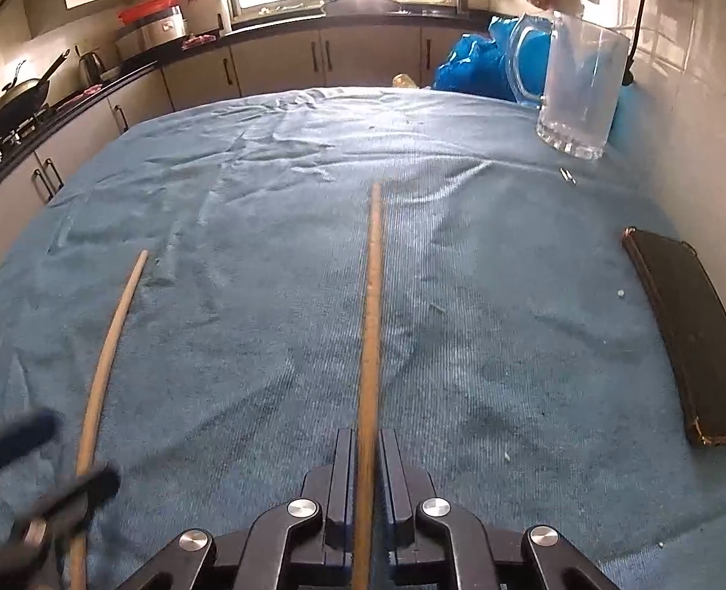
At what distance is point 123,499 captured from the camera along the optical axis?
0.103 meters

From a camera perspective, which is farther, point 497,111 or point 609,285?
point 497,111

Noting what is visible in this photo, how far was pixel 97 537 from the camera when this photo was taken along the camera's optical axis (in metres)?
0.089

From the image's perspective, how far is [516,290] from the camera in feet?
0.557

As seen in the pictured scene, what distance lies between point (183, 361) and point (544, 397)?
16.5cm

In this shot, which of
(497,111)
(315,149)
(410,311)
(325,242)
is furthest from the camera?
(497,111)

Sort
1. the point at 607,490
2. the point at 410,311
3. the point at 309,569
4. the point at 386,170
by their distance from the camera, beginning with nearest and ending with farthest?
1. the point at 309,569
2. the point at 607,490
3. the point at 410,311
4. the point at 386,170

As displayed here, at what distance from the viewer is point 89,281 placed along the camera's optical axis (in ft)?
0.636

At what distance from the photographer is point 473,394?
0.436ft

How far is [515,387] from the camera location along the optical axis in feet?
0.440

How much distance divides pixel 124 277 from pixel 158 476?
0.139 m

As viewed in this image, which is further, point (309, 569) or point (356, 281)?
point (356, 281)

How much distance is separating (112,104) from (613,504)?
153.5 centimetres

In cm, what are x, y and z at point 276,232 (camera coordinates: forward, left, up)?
(20.6, 5.2, 3.9)

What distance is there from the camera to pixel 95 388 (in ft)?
0.455

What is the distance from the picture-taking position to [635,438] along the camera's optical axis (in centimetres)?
11.3

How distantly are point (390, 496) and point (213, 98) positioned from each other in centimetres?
161.8

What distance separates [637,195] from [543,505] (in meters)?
0.298

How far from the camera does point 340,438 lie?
0.353 ft

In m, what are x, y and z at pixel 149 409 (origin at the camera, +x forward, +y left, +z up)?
(0.132, 0.098, -0.049)

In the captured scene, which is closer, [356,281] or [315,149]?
[356,281]

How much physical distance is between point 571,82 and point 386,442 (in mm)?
358

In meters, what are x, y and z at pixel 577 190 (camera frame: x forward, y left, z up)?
(0.240, -0.173, 0.093)
